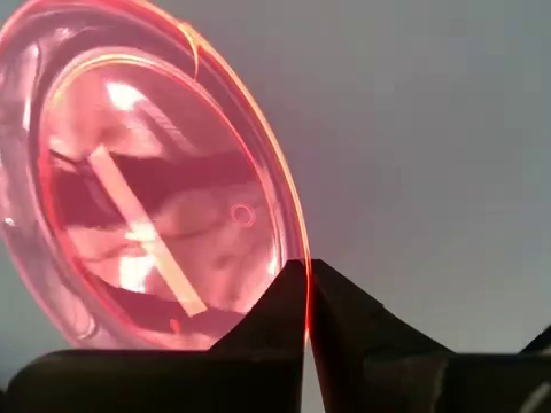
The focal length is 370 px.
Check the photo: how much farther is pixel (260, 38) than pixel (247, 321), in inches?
about 2.7 inches
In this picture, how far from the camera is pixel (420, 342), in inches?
about 2.4 inches
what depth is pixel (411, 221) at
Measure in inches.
about 5.6 inches
